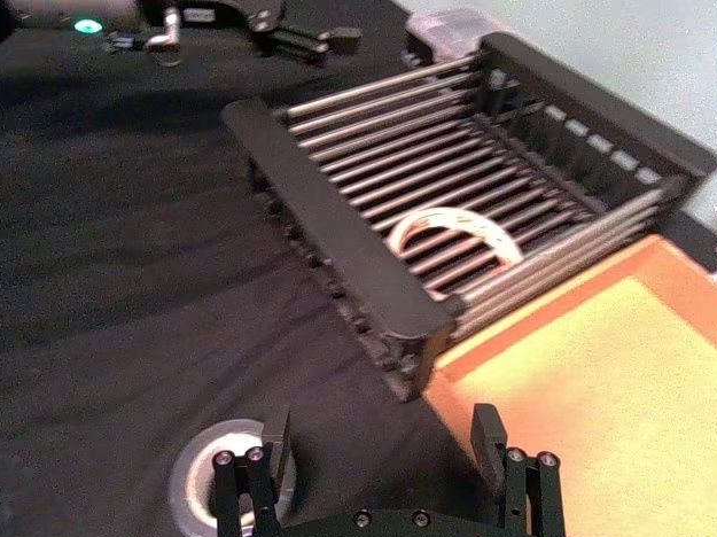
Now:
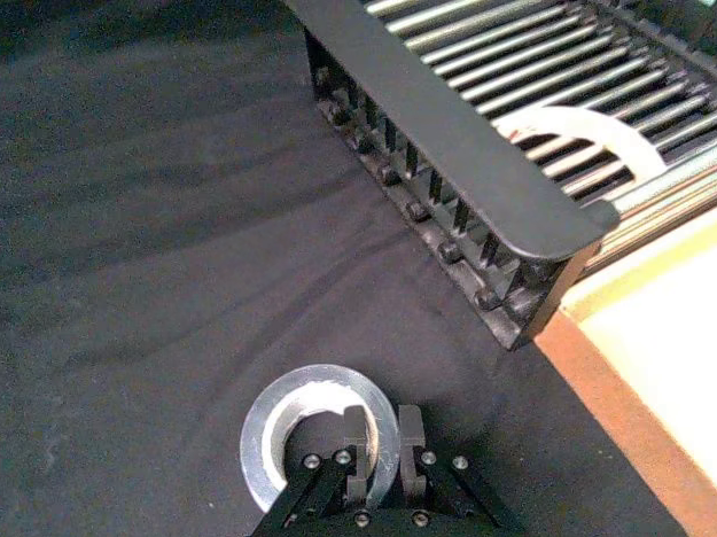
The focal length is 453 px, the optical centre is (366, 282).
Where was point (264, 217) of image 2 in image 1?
[206, 293]
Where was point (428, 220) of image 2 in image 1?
[342, 298]
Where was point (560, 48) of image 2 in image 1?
[453, 155]
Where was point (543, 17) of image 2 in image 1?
[439, 130]
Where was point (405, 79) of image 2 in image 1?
[317, 199]
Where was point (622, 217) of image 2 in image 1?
[469, 305]
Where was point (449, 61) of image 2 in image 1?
[365, 162]
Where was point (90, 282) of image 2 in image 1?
[47, 351]
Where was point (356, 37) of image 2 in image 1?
[282, 161]
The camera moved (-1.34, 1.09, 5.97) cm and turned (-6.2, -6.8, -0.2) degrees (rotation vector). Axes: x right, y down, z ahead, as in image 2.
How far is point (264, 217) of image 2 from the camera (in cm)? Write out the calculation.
Same point in image 1: (206, 293)
Lens distortion: small
Without the rotation = (206, 293) rotated by (6.2, 6.8, 0.2) degrees = (264, 244)
Disparity in y = 244 − 217 = 27 px
Pixels from centre = 244 − 282 = -38 px
Depth = (focal length × move down − pixels from centre × move ahead) / disparity = (453 × 1.09 − (-38) × 5.97) / 27 = (493.77 − (-226.86)) / 27 = 720.63 / 27 = 26.7 cm
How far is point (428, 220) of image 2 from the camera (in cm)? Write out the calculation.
Same point in image 1: (342, 298)
Lens distortion: small
Without the rotation = (342, 298) rotated by (6.2, 6.8, 0.2) degrees = (396, 249)
Disparity in x = 396 − 428 = -32 px
Pixels from centre = 396 − 366 = 30 px
Depth = (focal length × move right − pixels from centre × move ahead) / disparity = (453 × (-1.34) − 30 × 5.97) / (-32) = (-607.02 − 179.1) / (-32) = -786.12 / (-32) = 24.6 cm
